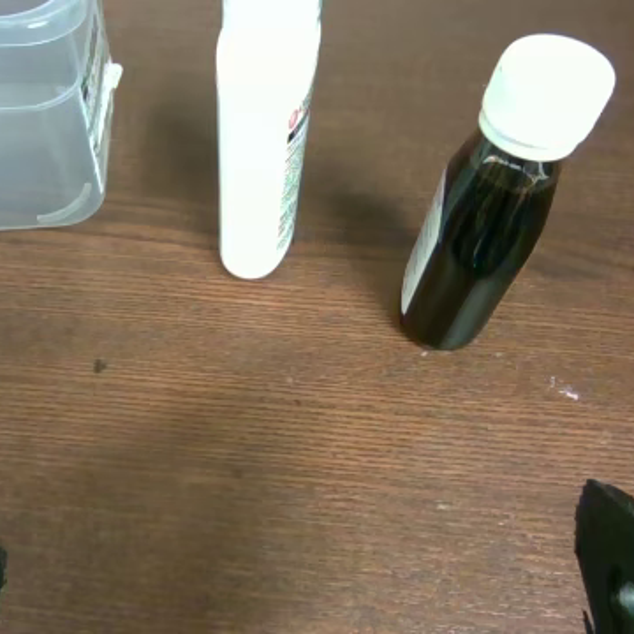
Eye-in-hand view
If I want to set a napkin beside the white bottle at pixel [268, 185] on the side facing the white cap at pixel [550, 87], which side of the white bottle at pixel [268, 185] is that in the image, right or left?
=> right
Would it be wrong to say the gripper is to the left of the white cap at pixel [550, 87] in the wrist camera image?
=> no
